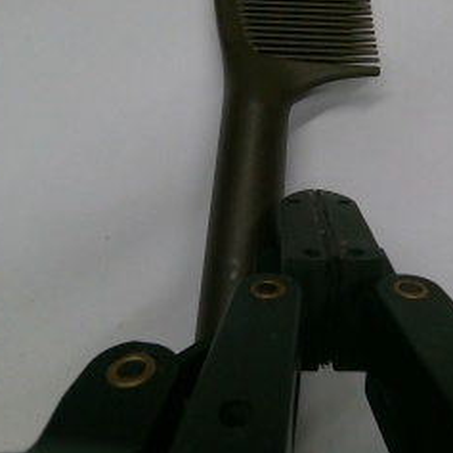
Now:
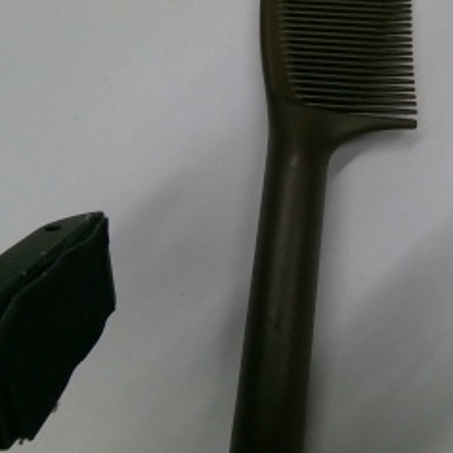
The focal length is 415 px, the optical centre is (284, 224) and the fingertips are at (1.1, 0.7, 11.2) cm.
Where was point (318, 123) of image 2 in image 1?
[278, 72]
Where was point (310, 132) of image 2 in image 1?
[270, 80]
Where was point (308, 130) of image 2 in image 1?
[267, 78]
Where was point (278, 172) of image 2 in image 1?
[236, 114]
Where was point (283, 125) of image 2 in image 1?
[241, 72]
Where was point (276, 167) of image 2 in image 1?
[234, 109]
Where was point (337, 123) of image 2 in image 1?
[298, 72]
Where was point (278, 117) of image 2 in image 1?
[234, 66]
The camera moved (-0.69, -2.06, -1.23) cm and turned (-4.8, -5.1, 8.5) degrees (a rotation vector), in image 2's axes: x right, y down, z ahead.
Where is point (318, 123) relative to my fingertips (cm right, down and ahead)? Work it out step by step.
Match in image 1: (278, 72)
Lens distortion: small
Corrected for the turn = (278, 72) rotated by (4.8, 5.1, -8.5) degrees = (289, 31)
Shift in y = 31 − 123 = -92 px
Pixels from centre = 31 − 224 = -193 px
Depth = (focal length × move down − pixels from centre × move ahead) / shift = (415 × (-2.06) − (-193) × (-1.23)) / (-92) = (-854.9 − 237.39) / (-92) = -1092.29 / (-92) = 11.9 cm
Right of the camera = (x − centre x) × depth / focal length = (318 − 284) × 11.9 / 415 = 1.0 cm
Down from the camera = (y − centre y) × depth / focal length = (123 − 224) × 11.9 / 415 = -2.9 cm
Offset = (right, down, depth) − fingertips = (1.0, -2.9, 11.9) − (1.1, 0.7, 11.2) = (-0.1, -3.6, 0.7) cm
Between the fingers? no
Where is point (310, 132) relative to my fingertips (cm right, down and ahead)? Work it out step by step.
Match in image 1: (270, 80)
Lens distortion: small
Corrected for the turn = (270, 80) rotated by (4.8, 5.1, -8.5) degrees = (283, 41)
Shift in y = 41 − 132 = -91 px
Pixels from centre = 41 − 224 = -183 px
Depth = (focal length × move down − pixels from centre × move ahead) / shift = (415 × (-2.06) − (-183) × (-1.23)) / (-91) = (-854.9 − 225.09) / (-91) = -1079.99 / (-91) = 11.9 cm
Right of the camera = (x − centre x) × depth / focal length = (310 − 284) × 11.9 / 415 = 0.7 cm
Down from the camera = (y − centre y) × depth / focal length = (132 − 224) × 11.9 / 415 = -2.6 cm
Offset = (right, down, depth) − fingertips = (0.7, -2.6, 11.9) − (1.1, 0.7, 11.2) = (-0.4, -3.3, 0.7) cm
Between the fingers? no
